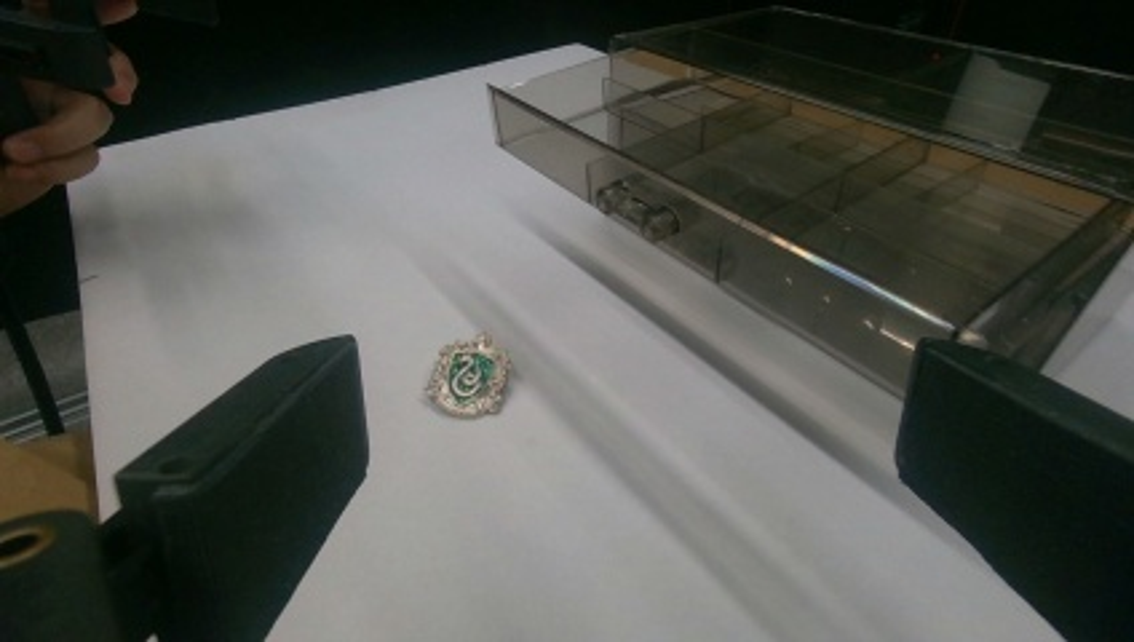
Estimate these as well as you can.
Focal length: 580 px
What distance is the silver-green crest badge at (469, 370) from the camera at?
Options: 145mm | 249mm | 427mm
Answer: 249mm
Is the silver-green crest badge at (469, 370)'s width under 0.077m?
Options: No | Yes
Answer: Yes
